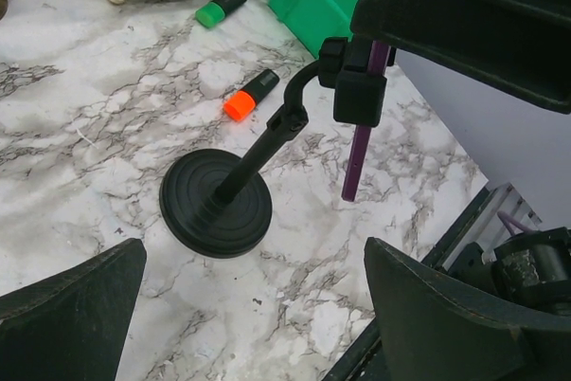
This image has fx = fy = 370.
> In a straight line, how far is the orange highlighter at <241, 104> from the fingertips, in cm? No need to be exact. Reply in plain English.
Measured from the fingertips, the orange highlighter at <241, 104> is 30 cm away.
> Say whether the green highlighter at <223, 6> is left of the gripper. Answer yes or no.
yes
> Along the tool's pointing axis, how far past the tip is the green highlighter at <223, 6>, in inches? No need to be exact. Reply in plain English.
In the gripper's forward direction, the gap from the tips to the green highlighter at <223, 6> measures 17 in.
